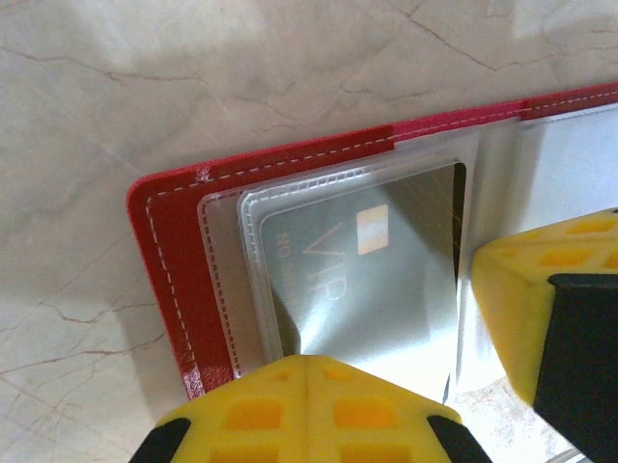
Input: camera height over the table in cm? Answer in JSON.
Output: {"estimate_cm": 7.7}
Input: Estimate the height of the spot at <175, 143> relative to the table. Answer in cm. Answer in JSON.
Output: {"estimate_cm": 0.0}
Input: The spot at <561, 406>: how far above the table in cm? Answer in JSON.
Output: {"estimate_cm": 4.4}
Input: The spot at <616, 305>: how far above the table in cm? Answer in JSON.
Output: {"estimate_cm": 4.7}
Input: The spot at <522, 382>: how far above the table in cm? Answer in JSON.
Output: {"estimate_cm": 3.5}
